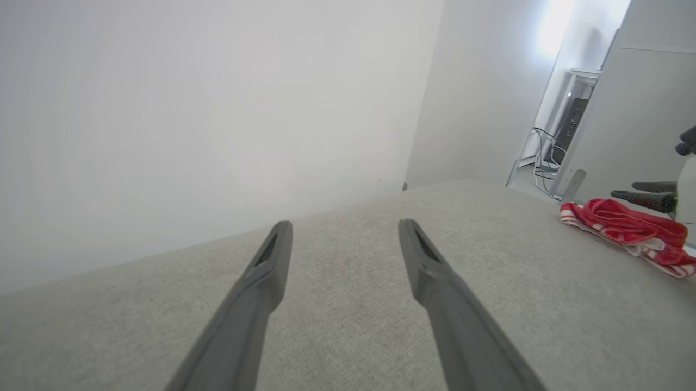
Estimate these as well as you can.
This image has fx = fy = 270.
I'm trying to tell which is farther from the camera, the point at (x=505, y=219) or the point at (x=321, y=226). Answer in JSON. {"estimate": "point at (x=505, y=219)"}
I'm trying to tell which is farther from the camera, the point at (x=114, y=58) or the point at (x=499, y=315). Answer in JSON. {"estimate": "point at (x=114, y=58)"}
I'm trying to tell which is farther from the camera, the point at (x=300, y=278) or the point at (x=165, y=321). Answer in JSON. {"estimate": "point at (x=300, y=278)"}
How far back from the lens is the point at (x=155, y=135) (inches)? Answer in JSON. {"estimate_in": 14.3}
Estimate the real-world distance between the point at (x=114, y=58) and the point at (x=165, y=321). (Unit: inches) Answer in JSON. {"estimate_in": 12.5}
